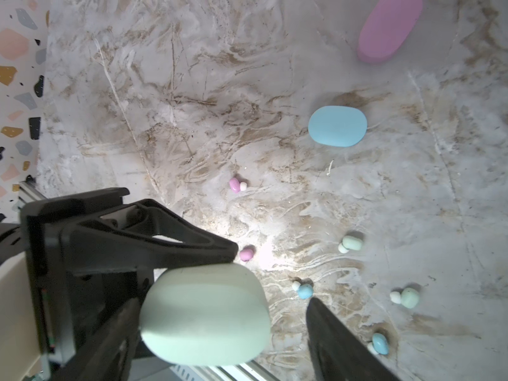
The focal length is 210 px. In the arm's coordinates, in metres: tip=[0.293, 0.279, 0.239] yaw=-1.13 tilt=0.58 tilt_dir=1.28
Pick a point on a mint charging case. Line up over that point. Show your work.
Mint charging case: pixel (203, 317)
Going straight down, the gripper lands at: (221, 310)
Gap right in the picture ≈ -0.005 m
Gap up in the picture ≈ 0.000 m
Picture right, in the arm's axes = (cos(yaw), sin(yaw)) = (cos(-1.13), sin(-1.13)) = (0.427, -0.904)
Picture up, in the arm's axes = (-sin(yaw), cos(yaw)) = (0.904, 0.427)
Move = gap right * picture right + gap up * picture up = -0.005 * (0.427, -0.904) + 0.000 * (0.904, 0.427) = (-0.002, 0.005) m
New position = tip + move = (0.293, 0.279) + (-0.002, 0.005) = (0.291, 0.284) m
Distance to move = sqrt((-0.002)^2 + 0.005^2) = 0.005 m
Lined up before moving (within 0.02 m)? 0.005 < 0.02, so yes
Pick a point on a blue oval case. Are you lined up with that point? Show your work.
Blue oval case: pixel (337, 125)
Going straight down, the gripper lands at: (221, 310)
Gap right in the picture ≈ 0.050 m
Gap up in the picture ≈ 0.101 m
Picture right, in the arm's axes = (cos(yaw), sin(yaw)) = (cos(-1.13), sin(-1.13)) = (0.427, -0.904)
Picture up, in the arm's axes = (-sin(yaw), cos(yaw)) = (0.904, 0.427)
Move = gap right * picture right + gap up * picture up = 0.050 * (0.427, -0.904) + 0.101 * (0.904, 0.427) = (0.113, -0.002) m
New position = tip + move = (0.293, 0.279) + (0.113, -0.002) = (0.406, 0.277) m
Distance to move = sqrt(0.113^2 + (-0.002)^2) = 0.113 m
Lined up (within 0.02 m)? 0.113 >= 0.02, so no
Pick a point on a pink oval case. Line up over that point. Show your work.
Pink oval case: pixel (389, 29)
Going straight down, the gripper lands at: (221, 310)
Gap right in the picture ≈ 0.092 m
Gap up in the picture ≈ 0.186 m
Picture right, in the arm's axes = (cos(yaw), sin(yaw)) = (cos(-1.13), sin(-1.13)) = (0.427, -0.904)
Picture up, in the arm's axes = (-sin(yaw), cos(yaw)) = (0.904, 0.427)
Move = gap right * picture right + gap up * picture up = 0.092 * (0.427, -0.904) + 0.186 * (0.904, 0.427) = (0.207, -0.004) m
New position = tip + move = (0.293, 0.279) + (0.207, -0.004) = (0.500, 0.275) m
Distance to move = sqrt(0.207^2 + (-0.004)^2) = 0.207 m
Lined up before moving (within 0.02 m)? 0.207 >= 0.02, so no
